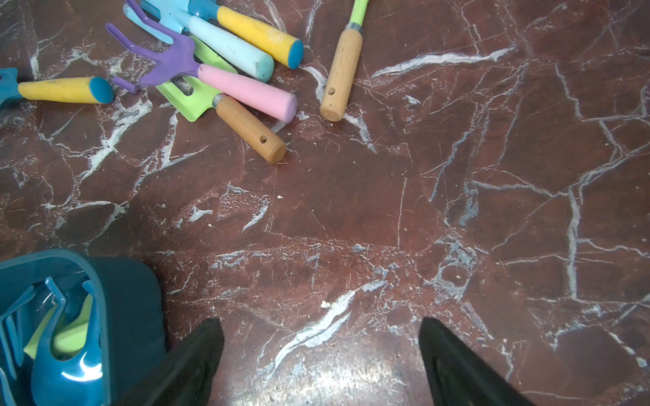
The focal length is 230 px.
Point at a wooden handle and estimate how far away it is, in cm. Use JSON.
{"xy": [233, 113], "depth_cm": 22.0}
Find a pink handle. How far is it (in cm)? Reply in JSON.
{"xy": [265, 97], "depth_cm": 21.5}
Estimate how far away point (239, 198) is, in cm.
22.9
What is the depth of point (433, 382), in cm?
8.5
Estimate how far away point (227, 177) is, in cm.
23.4
